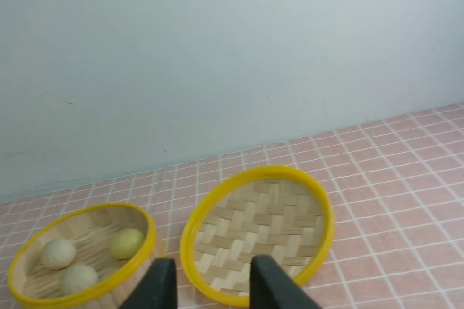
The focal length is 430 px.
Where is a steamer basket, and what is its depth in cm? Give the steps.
Position in the image: (263, 215)
Edges: (183, 263), (330, 205)
Span in pixels = √((330 - 183)² + (263 - 205)²) = 158 px
Actual span ≈ 22.0 cm
Depth = focal length × actual span / span in pixels = 430 × 22.0 / 158 = 59.9 cm
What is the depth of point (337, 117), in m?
0.88
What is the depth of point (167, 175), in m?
0.92
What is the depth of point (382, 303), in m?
0.48
